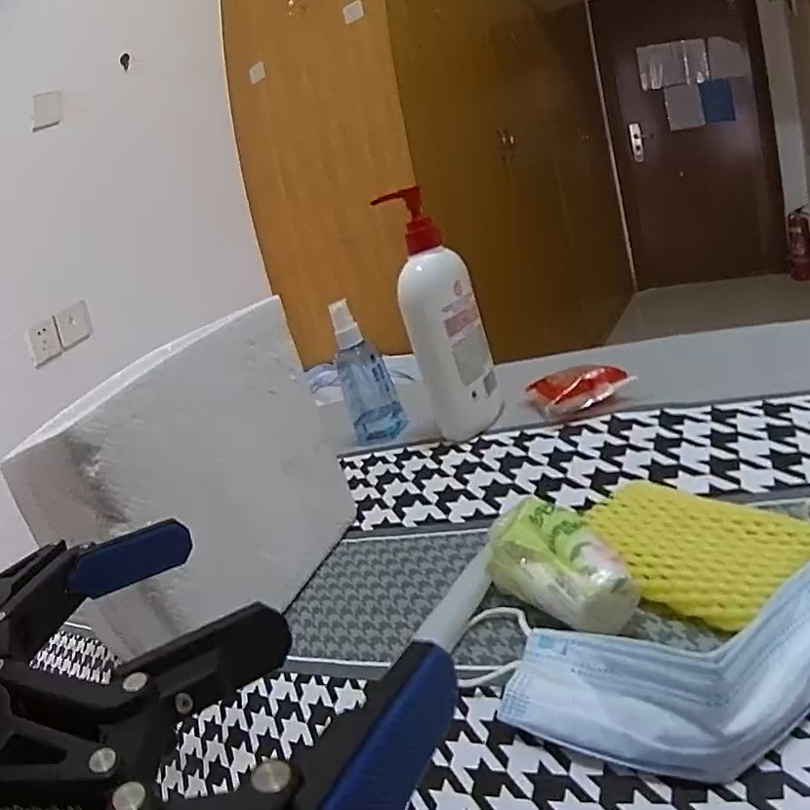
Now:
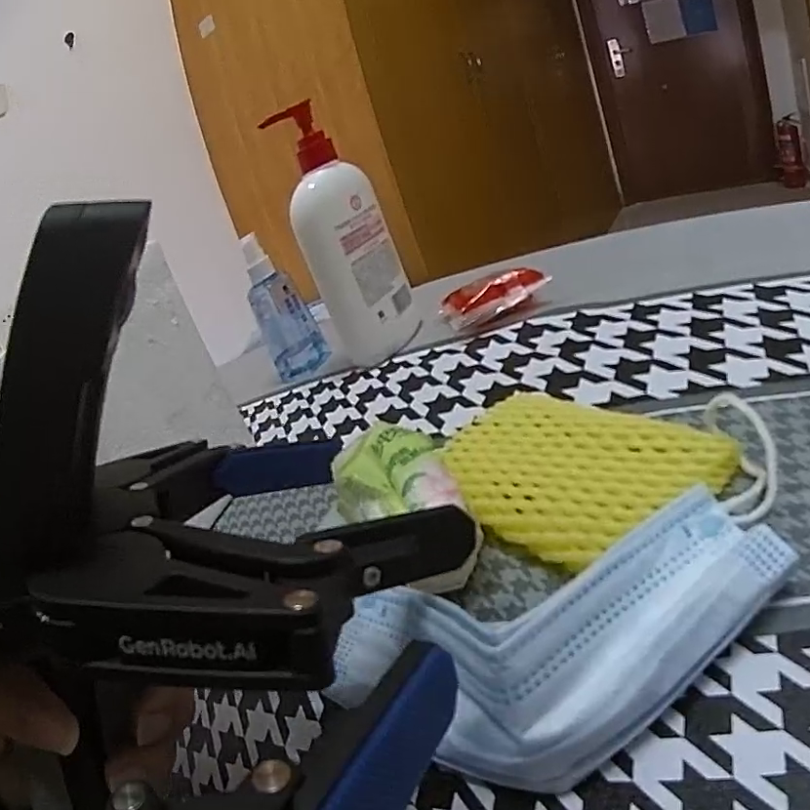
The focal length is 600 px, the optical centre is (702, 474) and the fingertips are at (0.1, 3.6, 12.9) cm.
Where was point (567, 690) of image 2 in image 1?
[750, 698]
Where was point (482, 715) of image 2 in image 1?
[679, 719]
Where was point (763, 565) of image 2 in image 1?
out of view
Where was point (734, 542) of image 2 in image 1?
out of view
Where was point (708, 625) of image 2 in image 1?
out of view
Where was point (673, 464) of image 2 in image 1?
[784, 544]
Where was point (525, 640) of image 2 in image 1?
[730, 661]
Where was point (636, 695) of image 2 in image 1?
[792, 705]
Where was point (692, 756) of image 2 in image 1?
out of view
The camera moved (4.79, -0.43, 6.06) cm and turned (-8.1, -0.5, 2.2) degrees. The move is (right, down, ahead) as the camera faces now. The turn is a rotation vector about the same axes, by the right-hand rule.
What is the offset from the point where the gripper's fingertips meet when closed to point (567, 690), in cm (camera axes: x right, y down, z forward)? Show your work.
Match in image 1: (750, 698)
Lens distortion: significant, but it mostly cancels in the depth
With the camera's turn undone = (750, 698) rotated by (8.1, 0.5, -2.2) degrees = (760, 604)
Disparity in x = 760 - 567 = 193 px
Pixels from centre = 760 - 702 = 58 px
Depth = (focal length * move right - pixels from centre * move ahead) / disparity = (600 * 4.79 - 58 * 6.06) / 193 = (2874 - 351.48) / 193 = 2522.52 / 193 = 13.1 cm
Right of the camera: about -3.2 cm
Down from the camera: about 5.0 cm
Offset = (right, down, depth) - fingertips = (-3.2, 5.0, 13.1) - (0.1, 3.6, 12.9) = (-3.3, 1.4, 0.2) cm
Would closing now pinch that exact spot? maybe
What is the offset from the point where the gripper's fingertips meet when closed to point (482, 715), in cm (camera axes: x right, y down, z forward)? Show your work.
Match in image 1: (679, 719)
Lens distortion: too large to triangulate
Depth by eye: about 12.3 cm
Right of the camera: about -5.0 cm
Down from the camera: about 5.5 cm
Offset = (right, down, depth) - fingertips = (-5.0, 5.5, 12.3) - (0.1, 3.6, 12.9) = (-5.1, 1.9, -0.6) cm
Would closing now pinch that exact spot? no
